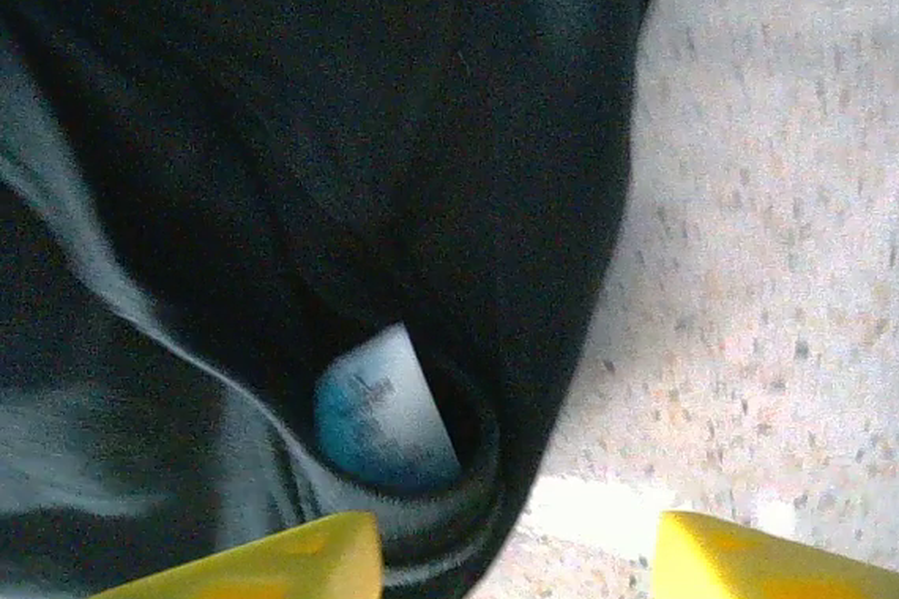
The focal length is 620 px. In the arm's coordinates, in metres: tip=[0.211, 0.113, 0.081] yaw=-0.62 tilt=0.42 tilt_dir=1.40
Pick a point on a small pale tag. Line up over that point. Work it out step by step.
Small pale tag: pixel (380, 426)
Spot straight below the gripper: (564, 424)
Error right in the picture ≈ -0.037 m
Error up in the picture ≈ 0.005 m
Picture right, in the arm's axes = (cos(yaw), sin(yaw)) = (cos(-0.62), sin(-0.62)) = (0.814, -0.581)
Picture up, in the arm's axes = (-sin(yaw), cos(yaw)) = (0.581, 0.814)
Move = error right × picture right + error up × picture up = -0.037 × (0.814, -0.581) + 0.005 × (0.581, 0.814) = (-0.027, 0.026) m
Target = tip + move = (0.211, 0.113) + (-0.027, 0.026) = (0.184, 0.139) m
Distance to move = √((-0.027)² + 0.026²) = 0.037 m
Lined up before moving (within 0.02 m)? 0.037 ≥ 0.02, so no
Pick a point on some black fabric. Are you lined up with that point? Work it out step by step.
Black fabric: pixel (286, 142)
Spot straight below the gripper: (564, 424)
Error right in the picture ≈ -0.069 m
Error up in the picture ≈ 0.072 m
Picture right, in the arm's axes = (cos(yaw), sin(yaw)) = (cos(-0.62), sin(-0.62)) = (0.814, -0.581)
Picture up, in the arm's axes = (-sin(yaw), cos(yaw)) = (0.581, 0.814)
Move = error right × picture right + error up × picture up = -0.069 × (0.814, -0.581) + 0.072 × (0.581, 0.814) = (-0.014, 0.099) m
Target = tip + move = (0.211, 0.113) + (-0.014, 0.099) = (0.197, 0.212) m
Distance to move = √((-0.014)² + 0.099²) = 0.100 m
Lined up (within 0.02 m)? 0.100 ≥ 0.02, so no
